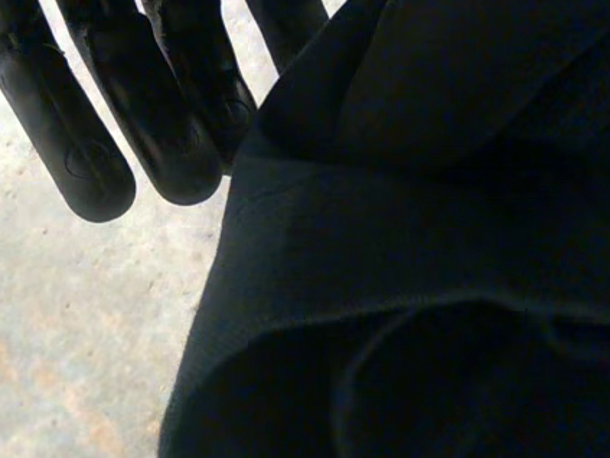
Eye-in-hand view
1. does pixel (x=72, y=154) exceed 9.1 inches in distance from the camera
no
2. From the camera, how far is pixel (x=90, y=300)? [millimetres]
649 millimetres.
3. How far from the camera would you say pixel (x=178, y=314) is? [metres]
Estimated at 0.668 metres.
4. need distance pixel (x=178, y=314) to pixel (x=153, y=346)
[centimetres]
I'd say 4.6 centimetres.
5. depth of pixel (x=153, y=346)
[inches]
Its depth is about 25.7 inches.
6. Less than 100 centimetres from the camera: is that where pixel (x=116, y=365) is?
yes
